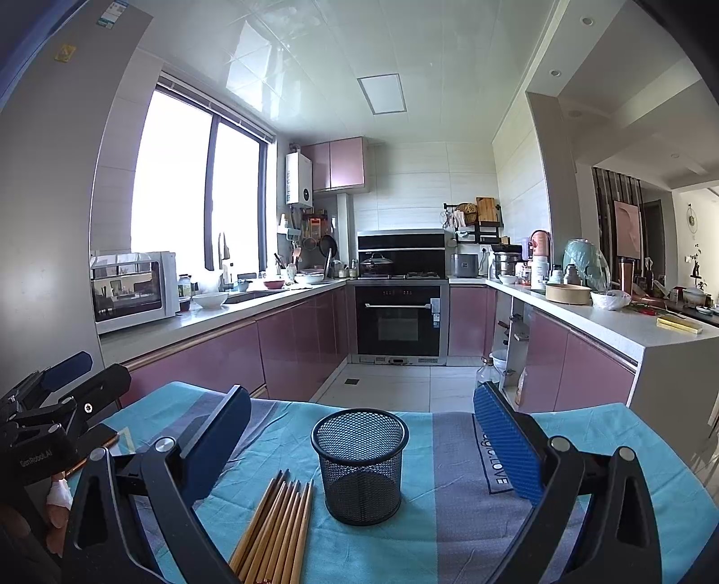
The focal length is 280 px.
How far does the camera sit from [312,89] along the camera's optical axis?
152.5 centimetres

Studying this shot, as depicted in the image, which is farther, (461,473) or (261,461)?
(261,461)

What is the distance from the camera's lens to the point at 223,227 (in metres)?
1.839

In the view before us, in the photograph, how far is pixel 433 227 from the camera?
8.970 ft

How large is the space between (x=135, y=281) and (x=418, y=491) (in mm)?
965

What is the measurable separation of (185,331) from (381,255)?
86.99 inches

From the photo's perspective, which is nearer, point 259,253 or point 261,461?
point 261,461

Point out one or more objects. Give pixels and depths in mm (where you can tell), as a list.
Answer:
- mesh cup (360,467)
- striped cloth (450,517): 211 mm

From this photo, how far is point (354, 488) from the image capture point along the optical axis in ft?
0.669

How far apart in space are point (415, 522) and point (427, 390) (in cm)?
186.9

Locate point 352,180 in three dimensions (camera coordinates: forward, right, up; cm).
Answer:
(257.1, -9.0, 131.3)

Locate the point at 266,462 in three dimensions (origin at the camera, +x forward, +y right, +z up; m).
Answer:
(0.308, -0.124, -0.199)

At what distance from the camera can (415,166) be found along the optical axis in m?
2.646

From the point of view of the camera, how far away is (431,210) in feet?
8.877

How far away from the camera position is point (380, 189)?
278.6cm

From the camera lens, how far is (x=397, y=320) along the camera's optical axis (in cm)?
244.1

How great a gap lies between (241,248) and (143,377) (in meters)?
1.739

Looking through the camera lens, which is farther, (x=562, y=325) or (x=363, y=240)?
(x=363, y=240)
